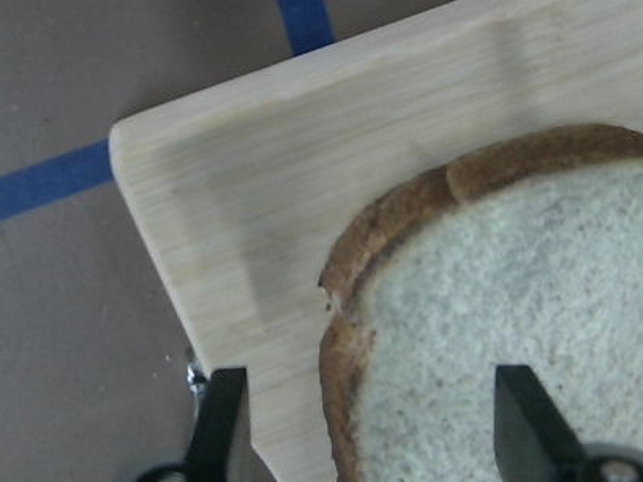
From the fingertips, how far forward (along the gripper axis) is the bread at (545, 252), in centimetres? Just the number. 1.3
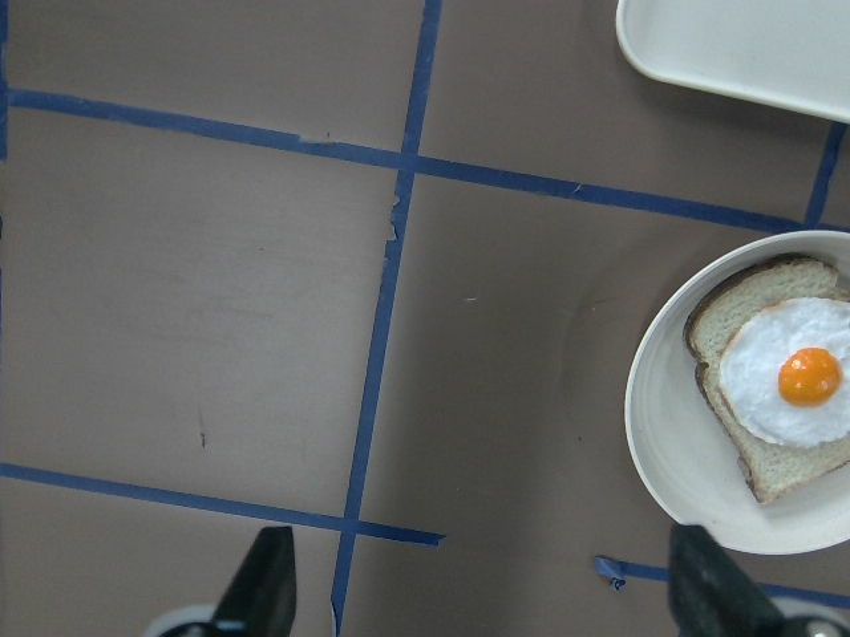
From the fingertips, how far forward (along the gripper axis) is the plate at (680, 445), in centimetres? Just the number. 22.5
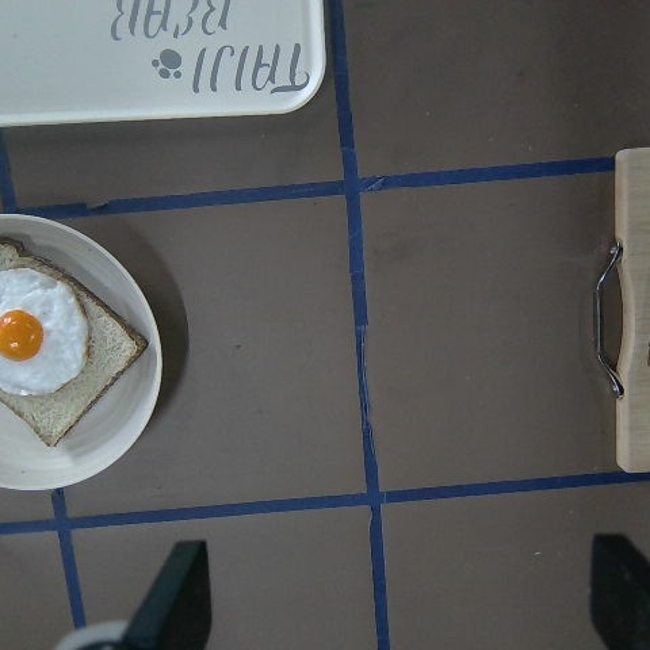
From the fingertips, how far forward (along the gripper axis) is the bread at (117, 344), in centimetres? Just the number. 29.2
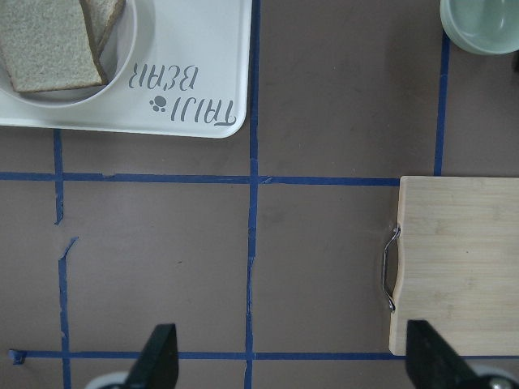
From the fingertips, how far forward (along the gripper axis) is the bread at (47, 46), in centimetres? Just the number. 28.0
